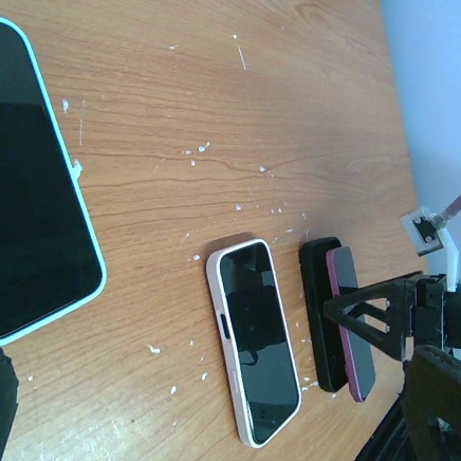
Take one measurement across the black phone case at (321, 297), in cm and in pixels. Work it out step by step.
True span ≈ 14.9 cm
Edge pixels: (319, 238), (326, 391)
Span in pixels = √((326 − 319)² + (391 − 238)²) = 153 px
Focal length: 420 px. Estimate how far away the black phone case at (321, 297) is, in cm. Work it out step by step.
Distance = focal length × true span ÷ span in pixels = 420 × 14.9 ÷ 153 = 40.9 cm
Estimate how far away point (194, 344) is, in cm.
28.9
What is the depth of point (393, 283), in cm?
34.6
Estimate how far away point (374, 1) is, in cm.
72.3
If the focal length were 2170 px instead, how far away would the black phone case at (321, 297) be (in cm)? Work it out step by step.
Distance = focal length × true span ÷ span in pixels = 2170 × 14.9 ÷ 153 = 211.3 cm
